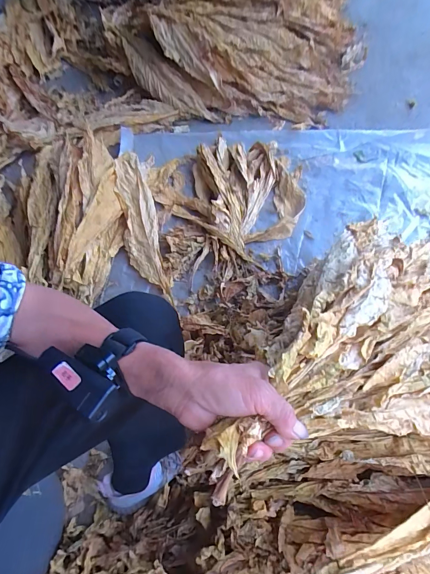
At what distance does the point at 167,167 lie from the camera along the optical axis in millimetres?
1049

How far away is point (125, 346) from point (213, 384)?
8.7 centimetres

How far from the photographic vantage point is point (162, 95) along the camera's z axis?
1.233m

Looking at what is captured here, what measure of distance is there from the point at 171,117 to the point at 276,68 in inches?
15.43

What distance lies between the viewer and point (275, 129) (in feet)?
3.661

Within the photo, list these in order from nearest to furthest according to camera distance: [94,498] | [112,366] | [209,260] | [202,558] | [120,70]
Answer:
[112,366] < [202,558] < [94,498] < [209,260] < [120,70]

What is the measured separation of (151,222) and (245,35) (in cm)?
79.3

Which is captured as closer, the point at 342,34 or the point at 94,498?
the point at 94,498

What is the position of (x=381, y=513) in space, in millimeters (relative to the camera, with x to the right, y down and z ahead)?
(263, 360, 446)

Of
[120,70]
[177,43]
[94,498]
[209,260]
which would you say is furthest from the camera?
[120,70]

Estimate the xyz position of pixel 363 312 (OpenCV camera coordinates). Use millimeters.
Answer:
(160, 30, 335)

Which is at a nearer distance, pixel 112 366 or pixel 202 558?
pixel 112 366

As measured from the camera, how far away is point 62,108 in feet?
4.333

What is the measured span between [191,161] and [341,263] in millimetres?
743

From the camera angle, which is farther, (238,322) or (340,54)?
(340,54)

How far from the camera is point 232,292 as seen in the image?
2.609ft

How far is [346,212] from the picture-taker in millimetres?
917

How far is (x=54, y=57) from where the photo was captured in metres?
1.468

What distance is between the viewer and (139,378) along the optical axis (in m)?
0.267

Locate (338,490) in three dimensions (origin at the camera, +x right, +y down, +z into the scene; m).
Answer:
(0.193, 0.319, 0.448)

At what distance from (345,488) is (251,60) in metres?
1.313

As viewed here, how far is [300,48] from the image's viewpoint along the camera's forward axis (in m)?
1.186

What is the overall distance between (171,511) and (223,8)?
1484mm
